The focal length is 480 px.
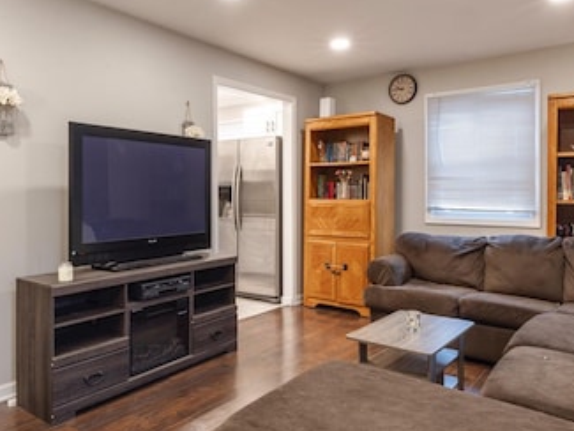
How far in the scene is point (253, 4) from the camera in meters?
3.31

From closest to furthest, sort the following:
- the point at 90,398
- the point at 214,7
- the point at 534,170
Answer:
the point at 90,398 < the point at 214,7 < the point at 534,170

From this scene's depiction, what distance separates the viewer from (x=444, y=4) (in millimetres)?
3440

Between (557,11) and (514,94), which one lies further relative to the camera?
(514,94)

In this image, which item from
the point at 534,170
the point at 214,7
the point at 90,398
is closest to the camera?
the point at 90,398

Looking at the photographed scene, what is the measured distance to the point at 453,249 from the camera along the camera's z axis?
4.36m

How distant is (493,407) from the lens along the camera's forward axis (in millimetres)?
1713

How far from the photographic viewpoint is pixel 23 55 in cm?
275

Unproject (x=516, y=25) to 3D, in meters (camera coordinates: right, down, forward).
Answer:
(1.74, -1.47, 3.93)

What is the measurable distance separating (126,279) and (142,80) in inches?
62.0

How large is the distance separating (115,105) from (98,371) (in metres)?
1.81

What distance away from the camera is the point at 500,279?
13.4ft

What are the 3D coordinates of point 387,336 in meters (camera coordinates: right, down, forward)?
(0.54, 0.68, 2.81)

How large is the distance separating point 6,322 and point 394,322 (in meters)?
2.35

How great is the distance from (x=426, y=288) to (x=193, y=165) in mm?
2087

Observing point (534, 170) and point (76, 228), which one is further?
point (534, 170)

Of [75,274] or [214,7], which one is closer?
[75,274]

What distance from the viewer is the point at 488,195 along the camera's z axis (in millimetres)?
4912

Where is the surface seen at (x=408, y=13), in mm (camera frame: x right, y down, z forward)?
(857, -1467, 3588)

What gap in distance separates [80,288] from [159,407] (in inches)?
31.7

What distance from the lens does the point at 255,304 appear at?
17.2 ft

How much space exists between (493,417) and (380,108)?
423cm

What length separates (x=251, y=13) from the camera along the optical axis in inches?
137
